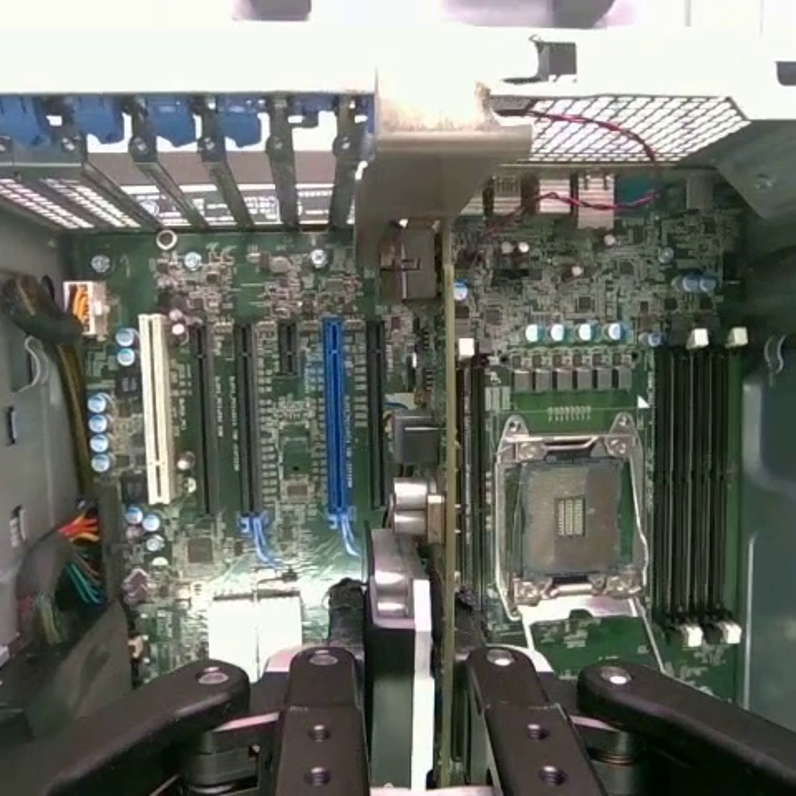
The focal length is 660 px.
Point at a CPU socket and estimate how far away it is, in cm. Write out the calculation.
Position in the image: (569, 490)
Opposite edges: (568, 434), (571, 596)
Apparent size = √((571 - 568)² + (596 - 434)²) = 162 px
Real size ≈ 8.1 cm
Distance = focal length × real size / apparent size = 660 × 8.1 / 162 = 33.0 cm
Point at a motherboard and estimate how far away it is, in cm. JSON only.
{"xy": [259, 365], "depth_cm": 30.8}
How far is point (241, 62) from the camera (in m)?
0.155
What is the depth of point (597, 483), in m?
0.323
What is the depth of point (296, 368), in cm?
30.3
